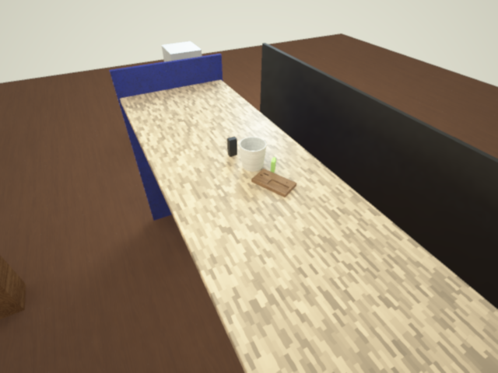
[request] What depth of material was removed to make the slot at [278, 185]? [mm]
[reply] 6
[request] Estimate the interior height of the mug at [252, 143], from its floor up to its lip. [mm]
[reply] 91
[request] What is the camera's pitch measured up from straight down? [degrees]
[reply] 49
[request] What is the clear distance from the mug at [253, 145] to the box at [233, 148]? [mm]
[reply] 41
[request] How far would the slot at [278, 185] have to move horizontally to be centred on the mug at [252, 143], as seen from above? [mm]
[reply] 157
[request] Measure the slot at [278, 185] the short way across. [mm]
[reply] 31
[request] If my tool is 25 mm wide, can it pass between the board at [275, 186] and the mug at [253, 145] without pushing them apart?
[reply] Nope.
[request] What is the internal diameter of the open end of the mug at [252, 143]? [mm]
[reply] 90
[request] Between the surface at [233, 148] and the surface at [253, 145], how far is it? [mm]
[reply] 81
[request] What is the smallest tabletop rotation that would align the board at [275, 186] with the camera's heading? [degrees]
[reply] 54
